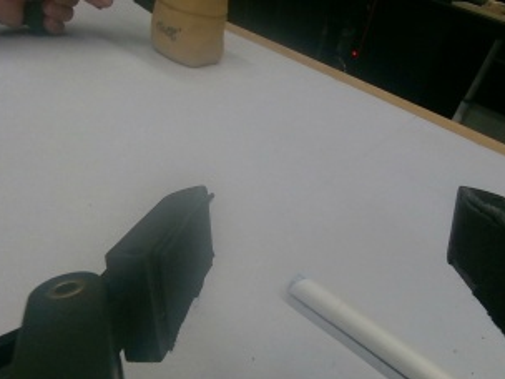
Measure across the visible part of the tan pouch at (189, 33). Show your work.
Real size ≈ 7.9 cm
Edge pixels: (151, 33), (223, 33)
Size in pixels = 223 − 151 = 72 px
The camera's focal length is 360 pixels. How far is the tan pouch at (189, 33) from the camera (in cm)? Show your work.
Depth = focal length × real size / size in pixels = 360 × 7.9 / 72 = 39.5 cm
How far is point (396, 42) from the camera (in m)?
1.739
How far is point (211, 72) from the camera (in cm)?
41.4
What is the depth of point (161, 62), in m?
0.404
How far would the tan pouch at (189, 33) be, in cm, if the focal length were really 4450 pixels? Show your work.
Depth = focal length × real size / size in pixels = 4450 × 7.9 / 72 = 488.3 cm
